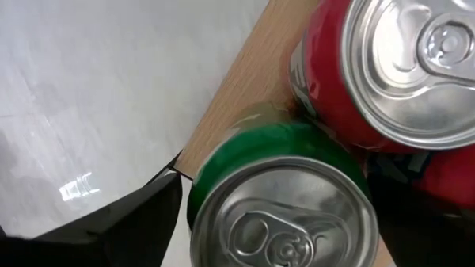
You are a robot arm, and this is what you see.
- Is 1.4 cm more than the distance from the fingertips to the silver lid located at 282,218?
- no
